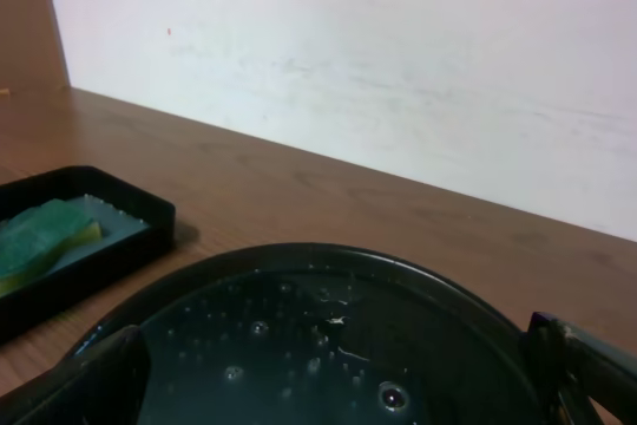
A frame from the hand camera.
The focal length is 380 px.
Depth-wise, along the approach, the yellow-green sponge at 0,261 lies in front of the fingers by 20 centimetres.
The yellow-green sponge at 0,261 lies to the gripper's left.
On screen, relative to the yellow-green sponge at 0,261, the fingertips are lower.
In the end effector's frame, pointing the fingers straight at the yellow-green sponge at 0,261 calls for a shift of 28 centimetres to the left and 10 centimetres down.
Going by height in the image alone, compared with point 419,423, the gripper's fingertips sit higher.
